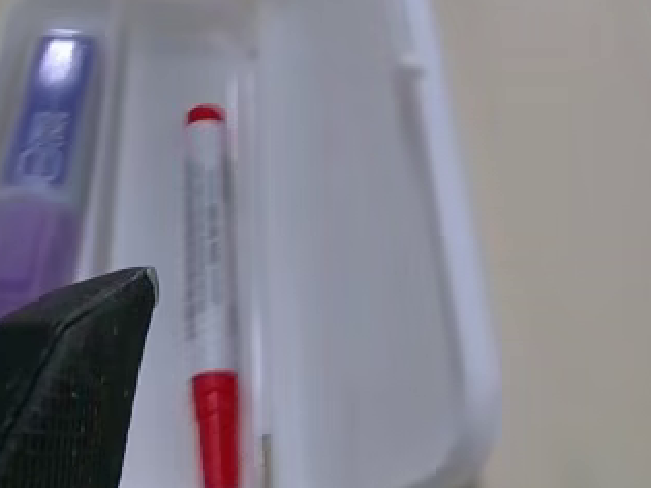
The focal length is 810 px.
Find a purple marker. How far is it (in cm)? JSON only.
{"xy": [27, 238], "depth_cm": 23.3}
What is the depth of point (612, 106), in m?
0.331
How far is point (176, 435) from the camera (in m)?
0.223
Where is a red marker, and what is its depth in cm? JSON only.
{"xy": [211, 338], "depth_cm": 23.1}
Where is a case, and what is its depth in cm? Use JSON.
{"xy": [366, 369], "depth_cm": 18.3}
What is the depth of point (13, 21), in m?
0.286
